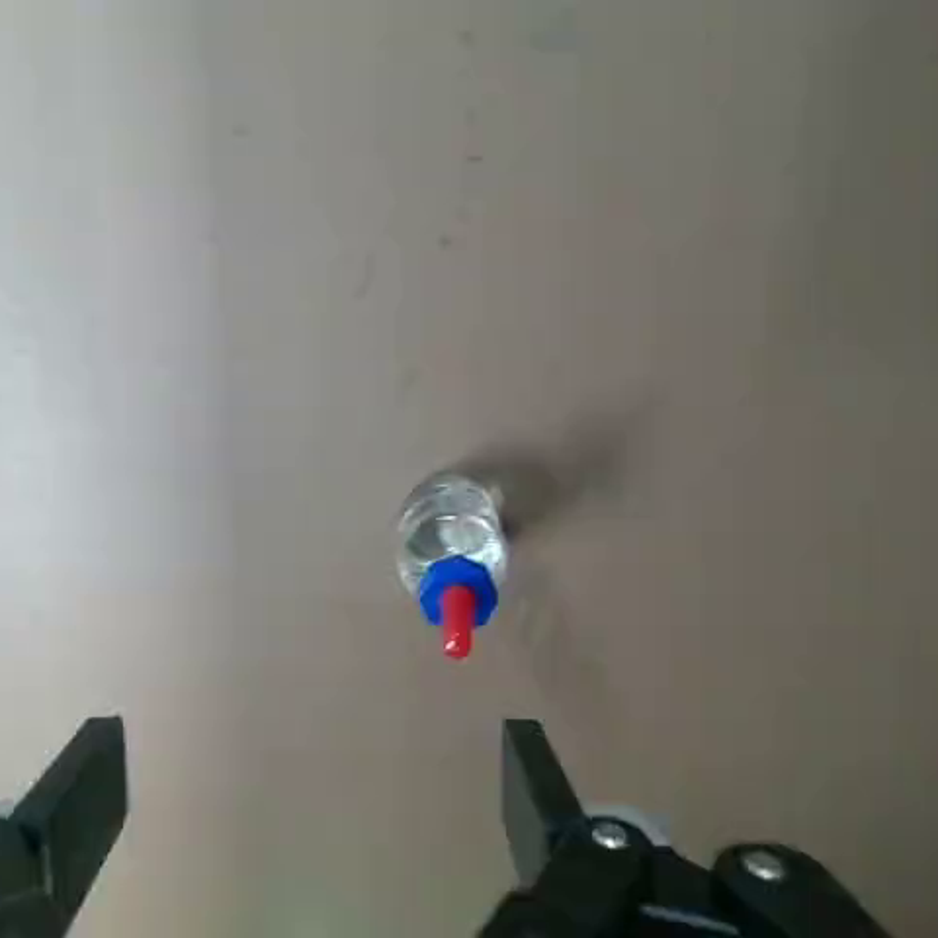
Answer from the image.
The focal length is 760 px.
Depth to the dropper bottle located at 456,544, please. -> 36.9 cm
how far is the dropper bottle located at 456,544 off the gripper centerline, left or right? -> right 5.4 cm
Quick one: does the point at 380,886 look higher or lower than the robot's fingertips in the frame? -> lower
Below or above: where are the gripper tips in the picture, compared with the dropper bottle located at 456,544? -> below
